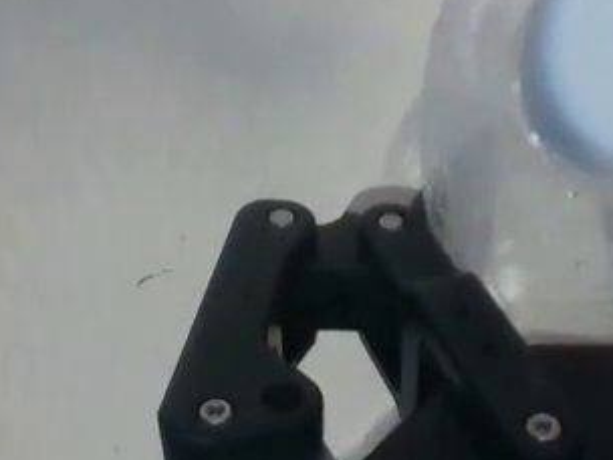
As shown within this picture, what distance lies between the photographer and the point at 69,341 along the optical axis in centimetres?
52.8

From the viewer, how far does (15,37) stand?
1.352 ft

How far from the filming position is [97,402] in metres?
0.56

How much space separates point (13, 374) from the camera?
540mm

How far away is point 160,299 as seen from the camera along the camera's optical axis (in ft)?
1.69

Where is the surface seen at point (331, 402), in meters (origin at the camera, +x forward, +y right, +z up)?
(0.587, 0.012, -0.083)

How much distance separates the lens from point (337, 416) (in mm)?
596

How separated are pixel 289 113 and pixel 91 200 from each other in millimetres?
82

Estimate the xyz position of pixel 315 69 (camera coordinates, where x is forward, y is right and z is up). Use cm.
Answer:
(43.6, 0.3, 5.6)

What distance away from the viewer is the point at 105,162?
1.495 feet

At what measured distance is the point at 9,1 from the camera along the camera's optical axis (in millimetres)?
401

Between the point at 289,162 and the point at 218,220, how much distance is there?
0.132 feet

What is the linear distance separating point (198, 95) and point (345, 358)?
6.85 inches

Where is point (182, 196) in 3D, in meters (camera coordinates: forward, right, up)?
(0.474, -0.047, 0.012)

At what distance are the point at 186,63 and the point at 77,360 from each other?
0.553 ft

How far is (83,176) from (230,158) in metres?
0.05

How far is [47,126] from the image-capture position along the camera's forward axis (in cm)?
44.1

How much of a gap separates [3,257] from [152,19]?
127 millimetres
